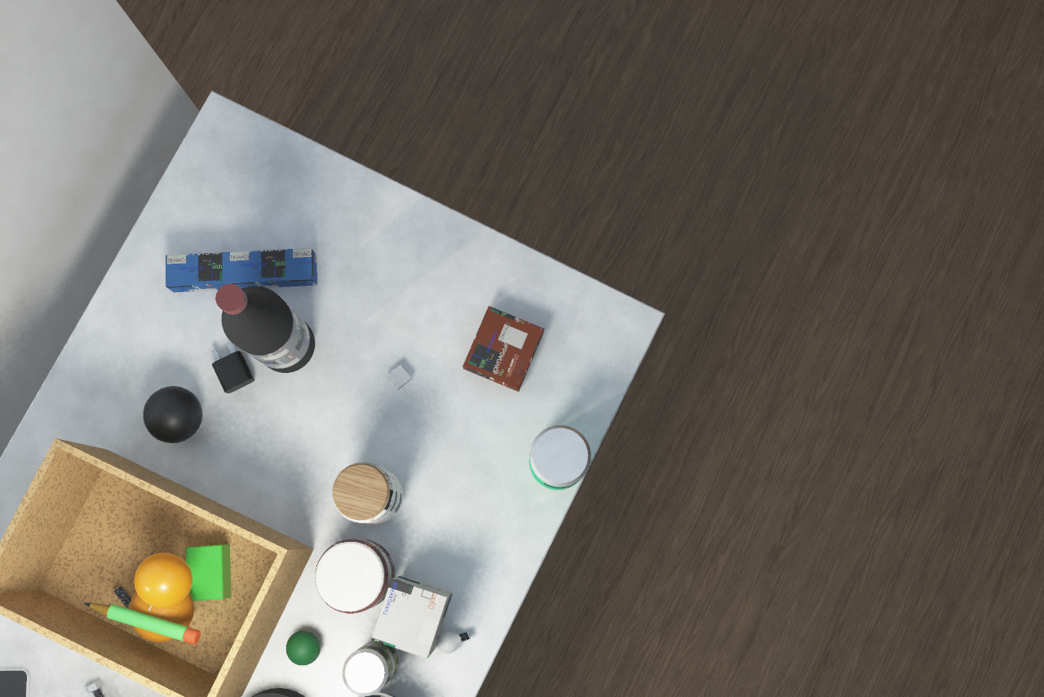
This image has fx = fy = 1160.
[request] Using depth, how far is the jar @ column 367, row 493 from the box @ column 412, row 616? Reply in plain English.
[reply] The straight-line distance between the jar @ column 367, row 493 and the box @ column 412, row 616 is 0.15 m.
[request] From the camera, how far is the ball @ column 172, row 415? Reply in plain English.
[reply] The depth of the ball @ column 172, row 415 is 1.44 m.
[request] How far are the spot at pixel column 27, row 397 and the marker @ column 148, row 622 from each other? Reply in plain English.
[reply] distance from the spot at pixel column 27, row 397 to the marker @ column 148, row 622 is roughly 0.53 m
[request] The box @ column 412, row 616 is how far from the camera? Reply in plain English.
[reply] Along the camera's viewing axis, the box @ column 412, row 616 is 1.36 m out.
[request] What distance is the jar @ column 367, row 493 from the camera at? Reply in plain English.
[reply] From the look of it, the jar @ column 367, row 493 is 1.36 m from the camera.
